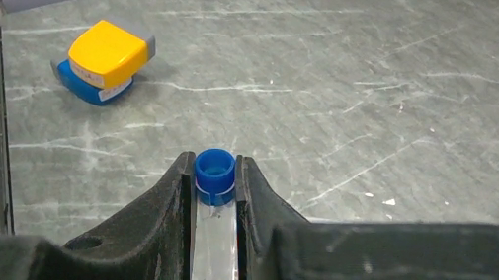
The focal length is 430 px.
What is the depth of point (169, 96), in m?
0.321
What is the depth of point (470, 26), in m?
0.379
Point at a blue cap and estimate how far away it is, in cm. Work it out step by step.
Pixel: (213, 161)
Edges: (214, 148), (214, 205)
Size in the image = 205 - 148 = 57 px
Physical size ≈ 1.8 cm
Distance = focal length · physical size / size in the image = 430 · 1.8 / 57 = 13.6 cm
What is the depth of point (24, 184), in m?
0.267
